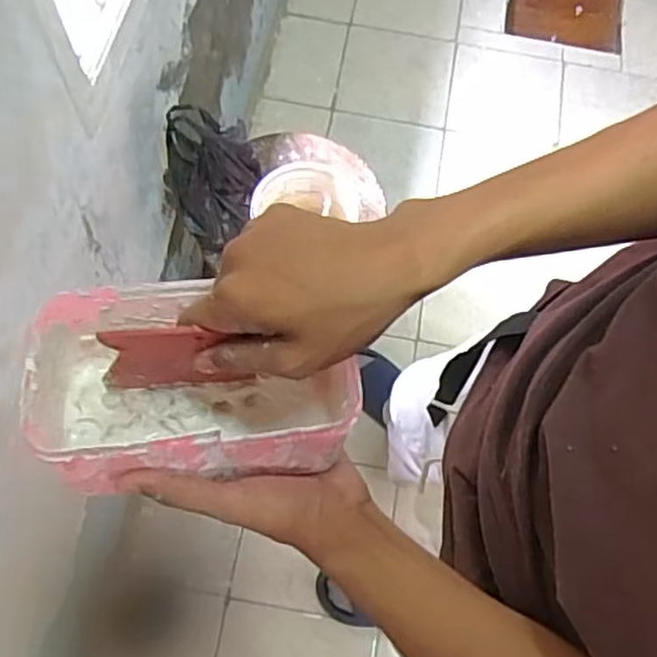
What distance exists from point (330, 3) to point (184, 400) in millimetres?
1802

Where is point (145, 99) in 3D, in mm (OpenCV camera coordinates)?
(-289, -364, 1104)

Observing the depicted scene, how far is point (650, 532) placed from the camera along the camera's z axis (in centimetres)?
30.2

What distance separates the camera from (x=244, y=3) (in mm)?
1596

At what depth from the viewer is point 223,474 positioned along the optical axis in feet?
1.375

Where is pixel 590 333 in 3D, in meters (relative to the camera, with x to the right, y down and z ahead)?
(0.146, 0.002, 0.387)

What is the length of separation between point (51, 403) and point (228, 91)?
1.305 m

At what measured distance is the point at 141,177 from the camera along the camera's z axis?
1.144 metres

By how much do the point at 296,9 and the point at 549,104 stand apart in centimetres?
75.7

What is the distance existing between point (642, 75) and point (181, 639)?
1.868 metres

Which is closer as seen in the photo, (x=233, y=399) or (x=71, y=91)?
(x=233, y=399)

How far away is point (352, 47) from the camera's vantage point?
192.3 centimetres

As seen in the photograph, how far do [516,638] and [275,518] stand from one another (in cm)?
14.5

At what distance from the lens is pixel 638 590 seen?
30.1 centimetres

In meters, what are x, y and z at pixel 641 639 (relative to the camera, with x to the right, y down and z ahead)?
(0.130, 0.128, 0.292)

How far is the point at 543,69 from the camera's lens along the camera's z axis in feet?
6.286

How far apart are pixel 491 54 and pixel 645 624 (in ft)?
6.247

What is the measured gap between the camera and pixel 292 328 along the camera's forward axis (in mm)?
356

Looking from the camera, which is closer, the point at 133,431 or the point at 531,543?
the point at 531,543

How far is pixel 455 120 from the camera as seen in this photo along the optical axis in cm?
184.8

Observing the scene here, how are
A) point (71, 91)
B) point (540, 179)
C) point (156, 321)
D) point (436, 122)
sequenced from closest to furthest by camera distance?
point (540, 179) → point (156, 321) → point (71, 91) → point (436, 122)

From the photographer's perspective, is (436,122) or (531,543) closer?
(531,543)

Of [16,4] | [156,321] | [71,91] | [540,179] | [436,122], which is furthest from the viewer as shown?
[436,122]
